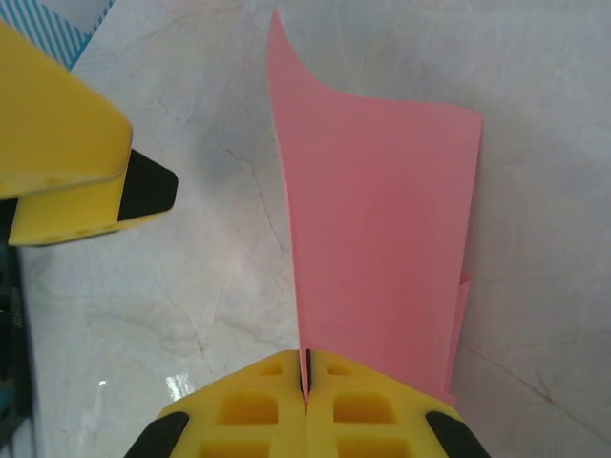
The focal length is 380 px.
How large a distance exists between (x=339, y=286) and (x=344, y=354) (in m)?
0.026

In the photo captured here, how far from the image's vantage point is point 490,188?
13.3cm

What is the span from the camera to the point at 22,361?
0.292 metres

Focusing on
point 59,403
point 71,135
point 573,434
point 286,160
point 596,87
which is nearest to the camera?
point 71,135

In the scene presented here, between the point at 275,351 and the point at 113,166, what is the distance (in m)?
0.109

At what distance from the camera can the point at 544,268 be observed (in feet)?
0.383

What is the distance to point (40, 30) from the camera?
457 mm

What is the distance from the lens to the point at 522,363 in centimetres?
11.3

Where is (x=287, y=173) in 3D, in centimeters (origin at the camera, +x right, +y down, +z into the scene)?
(-0.7, -2.8, 18.7)

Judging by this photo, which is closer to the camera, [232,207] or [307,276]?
[307,276]

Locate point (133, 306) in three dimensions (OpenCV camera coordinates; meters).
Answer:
(-0.106, 0.048, 0.236)

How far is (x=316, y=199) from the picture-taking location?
0.563ft

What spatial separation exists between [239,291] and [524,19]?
0.168 metres

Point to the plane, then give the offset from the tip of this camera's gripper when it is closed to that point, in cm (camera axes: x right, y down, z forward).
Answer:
(381, 219), offset (3.1, -3.9, 5.8)

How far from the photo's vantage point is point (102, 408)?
0.732ft

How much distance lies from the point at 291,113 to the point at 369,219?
8.2 cm

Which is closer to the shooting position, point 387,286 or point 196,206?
point 387,286

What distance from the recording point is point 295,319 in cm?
16.4
